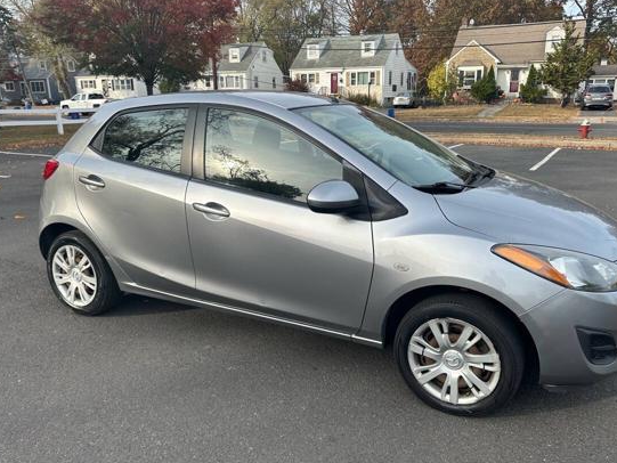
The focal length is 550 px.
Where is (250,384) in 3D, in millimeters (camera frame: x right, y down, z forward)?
(-353, 935, 3348)

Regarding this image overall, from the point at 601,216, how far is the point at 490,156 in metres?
11.0

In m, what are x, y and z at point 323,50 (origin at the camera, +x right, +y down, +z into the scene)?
(1.44, -17.24, 52.96)

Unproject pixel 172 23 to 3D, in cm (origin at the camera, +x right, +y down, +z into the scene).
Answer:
(-568, -872, 2355)

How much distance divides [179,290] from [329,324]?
116cm

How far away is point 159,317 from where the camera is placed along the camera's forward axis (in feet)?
14.3

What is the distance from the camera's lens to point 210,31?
973 inches

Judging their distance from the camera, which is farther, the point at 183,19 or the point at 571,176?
the point at 183,19

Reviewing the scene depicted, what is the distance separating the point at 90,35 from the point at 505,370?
972 inches

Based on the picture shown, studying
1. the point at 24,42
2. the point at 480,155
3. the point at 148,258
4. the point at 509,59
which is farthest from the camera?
the point at 24,42

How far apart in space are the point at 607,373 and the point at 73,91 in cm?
7690

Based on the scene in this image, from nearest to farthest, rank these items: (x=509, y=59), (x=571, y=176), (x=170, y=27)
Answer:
(x=571, y=176), (x=170, y=27), (x=509, y=59)

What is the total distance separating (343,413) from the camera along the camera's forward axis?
3.04 metres

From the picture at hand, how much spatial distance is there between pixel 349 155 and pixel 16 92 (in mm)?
82115

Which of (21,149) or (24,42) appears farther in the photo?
(24,42)

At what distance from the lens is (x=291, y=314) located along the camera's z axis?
3369 millimetres

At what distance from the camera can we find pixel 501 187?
352 centimetres

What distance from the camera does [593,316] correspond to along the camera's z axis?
265cm

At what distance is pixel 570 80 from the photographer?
35414mm

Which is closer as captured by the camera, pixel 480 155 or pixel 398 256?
pixel 398 256

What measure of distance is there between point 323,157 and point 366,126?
691 mm

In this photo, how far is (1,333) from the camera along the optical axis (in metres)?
4.15

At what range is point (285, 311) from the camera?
338cm
